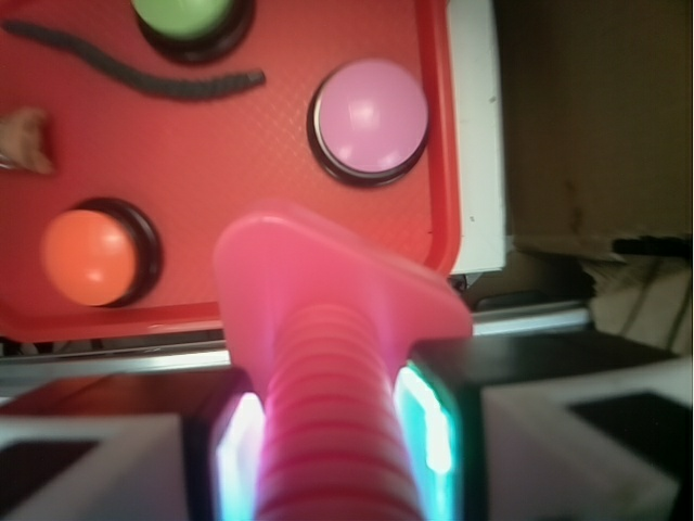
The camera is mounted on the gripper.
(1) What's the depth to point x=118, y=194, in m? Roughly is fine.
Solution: about 0.26 m
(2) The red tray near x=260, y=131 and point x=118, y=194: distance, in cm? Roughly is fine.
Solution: about 12 cm
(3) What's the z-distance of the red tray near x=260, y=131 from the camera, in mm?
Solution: about 253 mm
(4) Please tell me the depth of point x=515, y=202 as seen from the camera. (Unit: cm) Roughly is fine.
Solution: about 28 cm
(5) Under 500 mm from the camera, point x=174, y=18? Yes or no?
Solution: yes
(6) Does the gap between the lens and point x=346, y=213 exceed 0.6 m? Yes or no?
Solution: no
